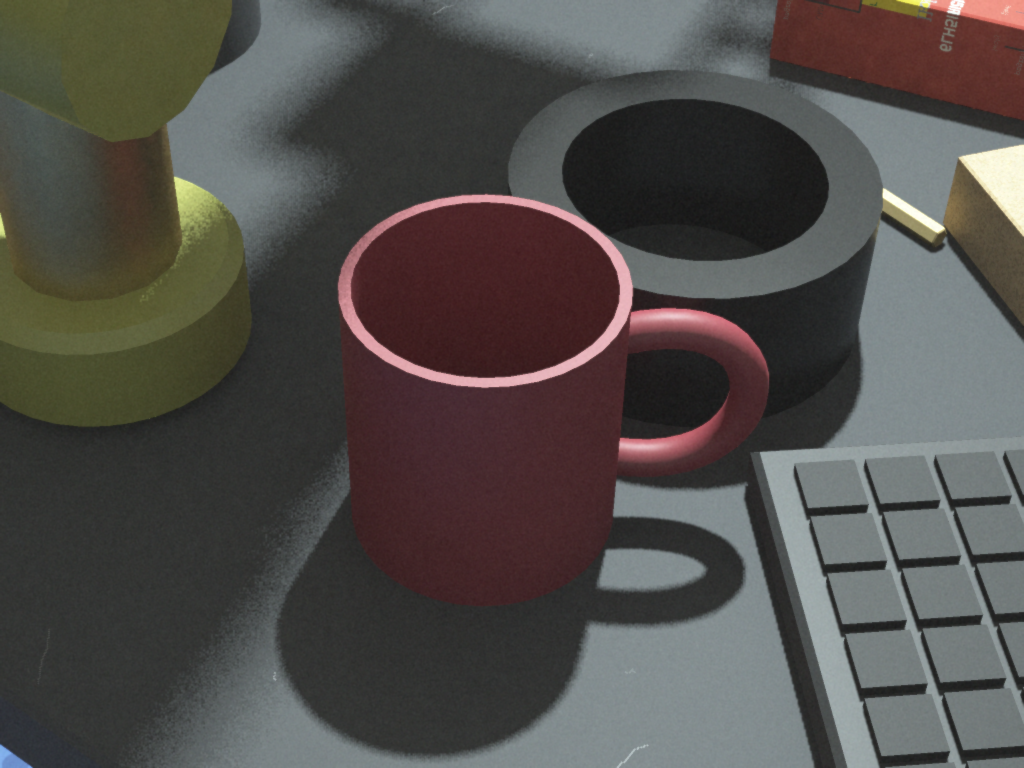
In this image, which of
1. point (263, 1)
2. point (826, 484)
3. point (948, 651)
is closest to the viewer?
point (948, 651)

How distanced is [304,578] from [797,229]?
188 mm

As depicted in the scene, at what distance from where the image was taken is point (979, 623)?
0.437m

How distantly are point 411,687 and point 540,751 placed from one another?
0.036m

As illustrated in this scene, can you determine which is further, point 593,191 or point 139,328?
point 593,191

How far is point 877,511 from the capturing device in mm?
463

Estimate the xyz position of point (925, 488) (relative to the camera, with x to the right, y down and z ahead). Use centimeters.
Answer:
(10.8, 2.7, 46.5)

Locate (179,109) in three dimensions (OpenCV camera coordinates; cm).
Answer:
(-8.4, -7.0, 45.3)

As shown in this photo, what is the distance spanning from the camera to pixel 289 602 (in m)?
0.455

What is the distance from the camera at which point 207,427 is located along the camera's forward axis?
0.500 meters

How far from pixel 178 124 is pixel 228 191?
0.042 m

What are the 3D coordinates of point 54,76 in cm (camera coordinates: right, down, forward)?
(-10.5, -7.1, 41.1)

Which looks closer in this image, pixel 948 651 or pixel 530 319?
pixel 948 651

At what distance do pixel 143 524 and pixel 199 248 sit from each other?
0.081 meters

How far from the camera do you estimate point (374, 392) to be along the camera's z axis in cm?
41.8

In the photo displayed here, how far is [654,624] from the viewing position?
1.483 feet

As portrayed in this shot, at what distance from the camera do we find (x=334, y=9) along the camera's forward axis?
65.6 centimetres

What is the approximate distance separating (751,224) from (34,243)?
0.719 feet

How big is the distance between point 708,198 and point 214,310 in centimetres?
16.4

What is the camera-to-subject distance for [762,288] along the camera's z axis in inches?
18.64

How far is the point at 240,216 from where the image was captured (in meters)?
0.568

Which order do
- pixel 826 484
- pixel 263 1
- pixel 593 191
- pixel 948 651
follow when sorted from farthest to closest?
1. pixel 263 1
2. pixel 593 191
3. pixel 826 484
4. pixel 948 651

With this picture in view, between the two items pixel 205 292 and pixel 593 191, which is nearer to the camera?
pixel 205 292
